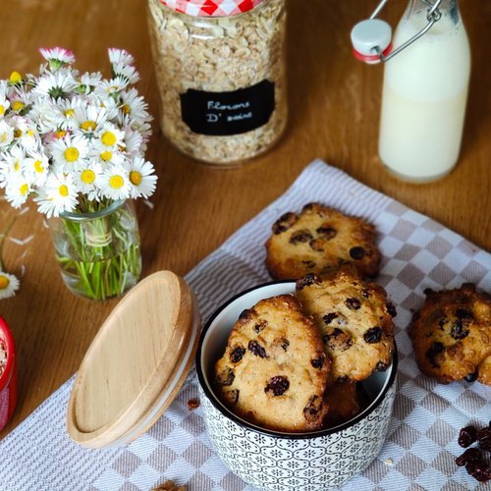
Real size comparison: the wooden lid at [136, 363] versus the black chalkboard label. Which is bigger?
The wooden lid.
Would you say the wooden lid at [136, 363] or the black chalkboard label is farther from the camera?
The black chalkboard label.
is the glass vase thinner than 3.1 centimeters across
No.
